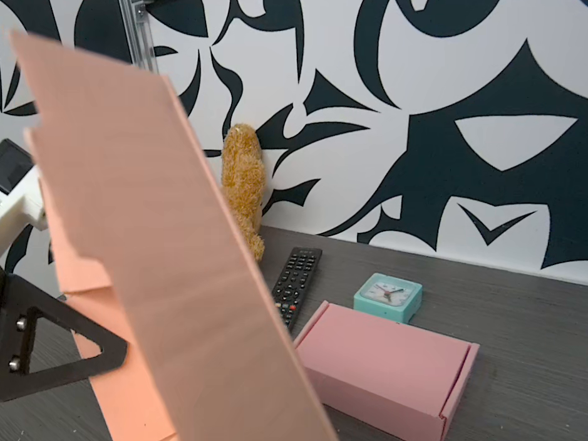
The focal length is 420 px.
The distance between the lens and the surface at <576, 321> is 54.4 cm.
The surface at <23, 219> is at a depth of 23.4 cm.
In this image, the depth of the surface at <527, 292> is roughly 59.3 cm.
